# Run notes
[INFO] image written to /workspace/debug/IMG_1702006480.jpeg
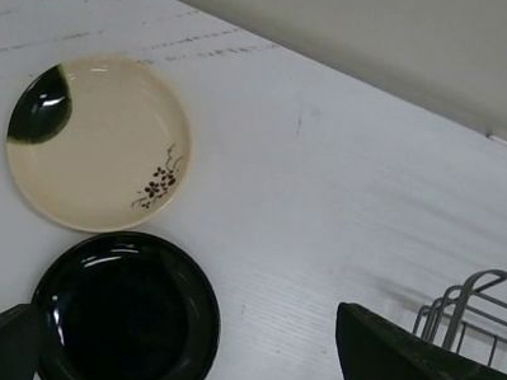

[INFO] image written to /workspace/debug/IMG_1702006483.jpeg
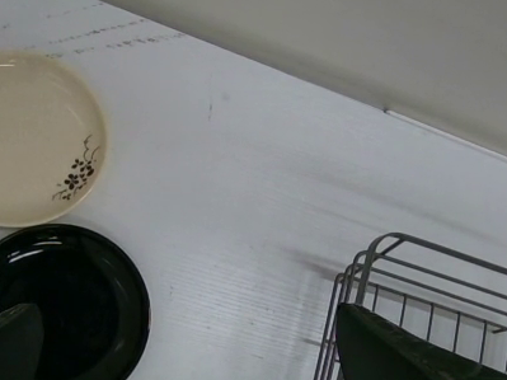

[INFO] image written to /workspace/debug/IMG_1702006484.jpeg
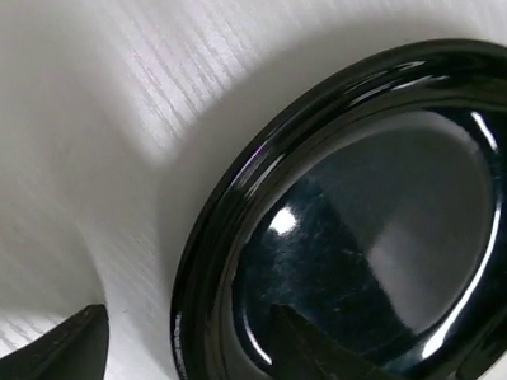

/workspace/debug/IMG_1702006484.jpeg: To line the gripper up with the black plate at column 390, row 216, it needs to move 6.4 centimetres to the right.
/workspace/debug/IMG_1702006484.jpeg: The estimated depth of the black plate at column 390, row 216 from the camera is 15.6 centimetres.
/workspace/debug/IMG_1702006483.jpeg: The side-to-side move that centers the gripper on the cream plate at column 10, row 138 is 15.7 centimetres to the left.
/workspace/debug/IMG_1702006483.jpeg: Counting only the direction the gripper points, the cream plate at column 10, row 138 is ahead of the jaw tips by 26.2 centimetres.
